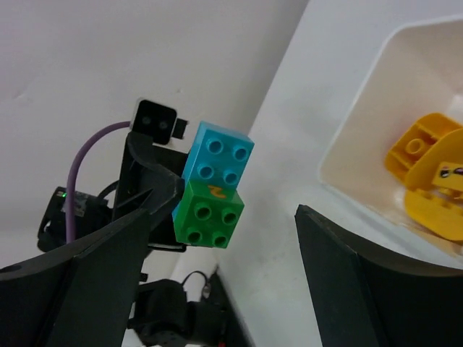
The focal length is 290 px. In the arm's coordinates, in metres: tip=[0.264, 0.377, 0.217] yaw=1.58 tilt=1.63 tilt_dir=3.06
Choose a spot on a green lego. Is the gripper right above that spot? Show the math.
Green lego: at (210, 209)
Going straight down, the gripper lands at: (442, 292)
Gap right in the image ≈ -0.007 m
Gap up in the image ≈ 0.005 m
Image right, in the arm's axes = (cos(yaw), sin(yaw)) = (cos(1.58), sin(1.58)) = (-0.009, 1.000)
Image up, in the arm's axes = (-sin(yaw), cos(yaw)) = (-1.000, -0.009)
Move = gap right * image right + gap up * image up = -0.007 * (-0.009, 1.000) + 0.005 * (-1.000, -0.009) = (-0.005, -0.007) m
Goal = tip + move = (0.264, 0.377) + (-0.005, -0.007) = (0.259, 0.370) m
Length of the move = sqrt((-0.005)^2 + (-0.007)^2) = 0.009 m
Lined up (within 0.02 m)? 0.009 < 0.02, so yes
